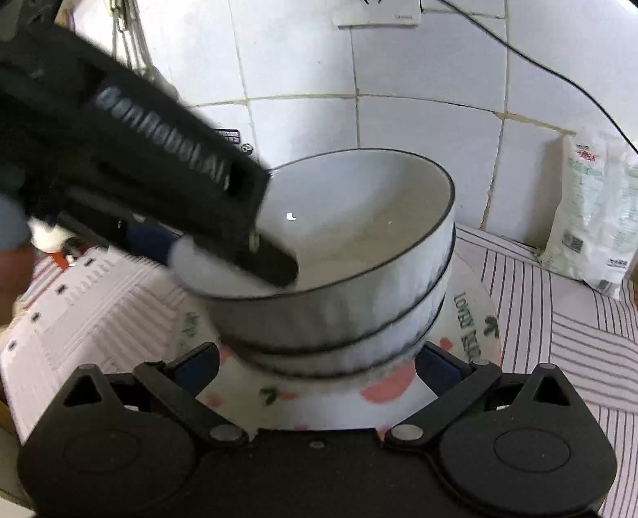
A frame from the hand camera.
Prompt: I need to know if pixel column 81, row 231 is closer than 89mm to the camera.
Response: no

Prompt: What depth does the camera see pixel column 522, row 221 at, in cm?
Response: About 27cm.

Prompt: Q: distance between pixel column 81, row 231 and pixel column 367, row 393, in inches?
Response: It's about 7in.

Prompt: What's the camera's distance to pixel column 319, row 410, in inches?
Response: Close to 6in.

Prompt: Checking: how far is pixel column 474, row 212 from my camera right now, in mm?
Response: The camera is 301mm from pixel column 474, row 212.

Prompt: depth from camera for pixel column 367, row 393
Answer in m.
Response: 0.17m from the camera.

